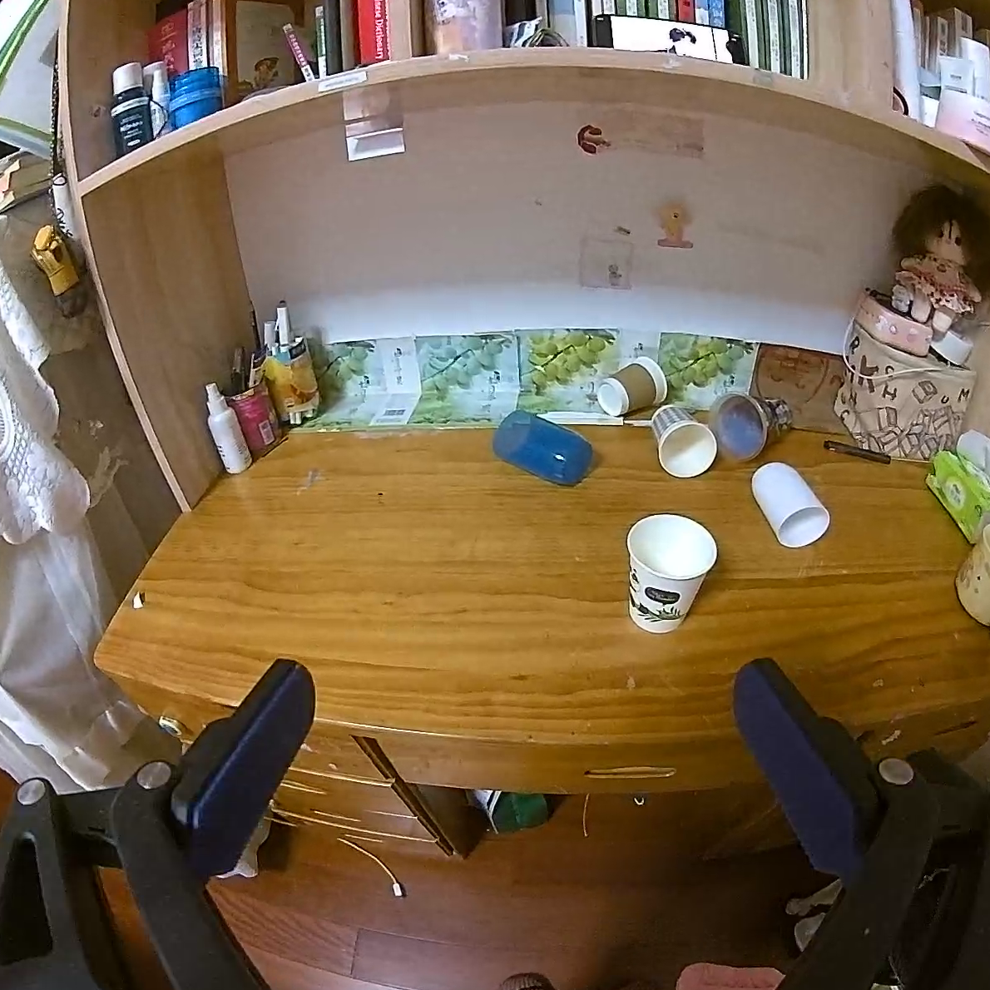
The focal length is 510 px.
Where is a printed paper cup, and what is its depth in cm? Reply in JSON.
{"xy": [669, 573], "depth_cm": 41.1}
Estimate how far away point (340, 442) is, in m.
0.695
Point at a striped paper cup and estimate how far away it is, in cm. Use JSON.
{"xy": [684, 440], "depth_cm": 58.0}
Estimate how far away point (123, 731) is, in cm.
53.0
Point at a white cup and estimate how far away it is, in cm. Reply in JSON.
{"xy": [789, 504], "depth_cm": 47.5}
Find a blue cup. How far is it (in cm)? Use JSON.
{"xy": [544, 448], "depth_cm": 57.2}
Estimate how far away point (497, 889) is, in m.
0.816
